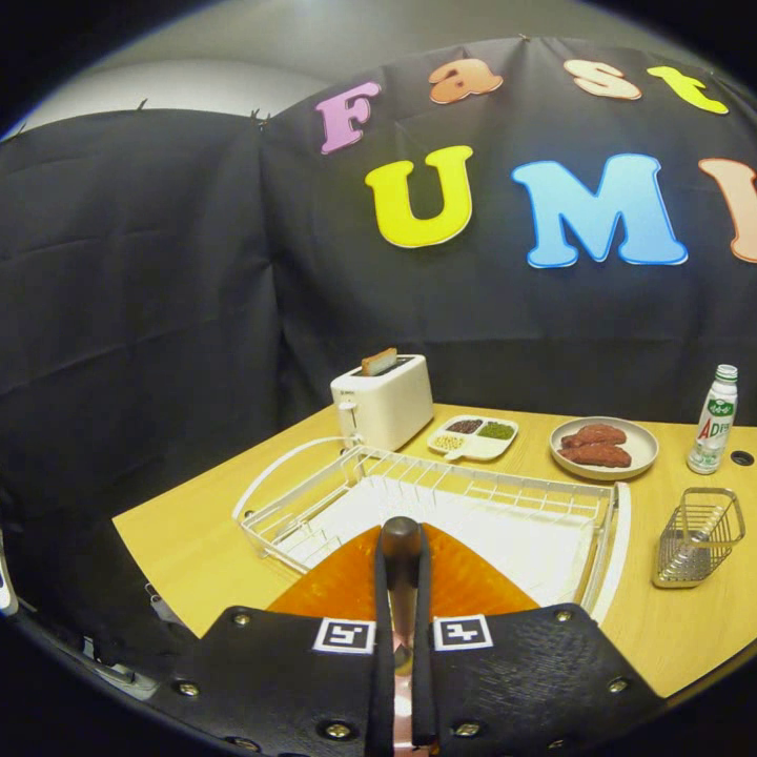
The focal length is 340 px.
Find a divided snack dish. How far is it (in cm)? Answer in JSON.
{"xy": [471, 436], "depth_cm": 66.9}
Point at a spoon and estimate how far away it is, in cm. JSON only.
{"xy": [401, 536], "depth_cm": 11.0}
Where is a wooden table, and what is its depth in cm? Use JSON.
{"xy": [186, 525], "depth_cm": 44.7}
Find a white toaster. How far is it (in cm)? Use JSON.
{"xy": [383, 406], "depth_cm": 62.7}
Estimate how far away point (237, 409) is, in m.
1.074
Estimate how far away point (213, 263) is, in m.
0.938
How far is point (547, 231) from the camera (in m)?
0.663
